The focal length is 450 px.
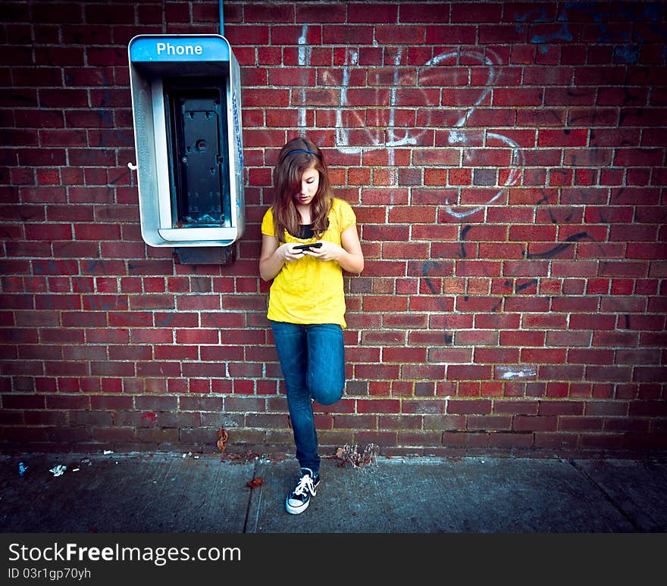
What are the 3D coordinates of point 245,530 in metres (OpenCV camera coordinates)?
(-0.44, 1.18, 2.26)

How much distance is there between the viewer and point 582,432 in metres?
2.90

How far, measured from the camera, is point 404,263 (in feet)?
8.86

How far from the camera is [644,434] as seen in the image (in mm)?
2900

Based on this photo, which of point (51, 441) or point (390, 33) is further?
point (51, 441)

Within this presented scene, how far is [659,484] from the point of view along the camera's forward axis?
2.66 metres

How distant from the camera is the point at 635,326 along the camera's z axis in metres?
2.78

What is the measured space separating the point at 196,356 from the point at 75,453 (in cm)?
103

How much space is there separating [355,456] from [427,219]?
151 cm

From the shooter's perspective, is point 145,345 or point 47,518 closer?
point 47,518

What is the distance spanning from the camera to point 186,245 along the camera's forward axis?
2490 mm

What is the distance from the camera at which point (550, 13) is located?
2461mm

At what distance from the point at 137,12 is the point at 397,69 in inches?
57.3

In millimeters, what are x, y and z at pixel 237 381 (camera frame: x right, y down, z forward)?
(-604, 561, 2855)

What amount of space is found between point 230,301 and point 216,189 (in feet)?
2.19

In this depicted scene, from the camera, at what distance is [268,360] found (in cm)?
283

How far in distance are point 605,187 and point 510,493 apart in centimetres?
184

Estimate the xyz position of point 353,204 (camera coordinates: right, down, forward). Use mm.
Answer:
(117, -518, 2633)

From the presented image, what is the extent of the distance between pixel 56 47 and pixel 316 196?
1.73 meters

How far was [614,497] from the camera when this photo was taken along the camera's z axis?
2545 mm
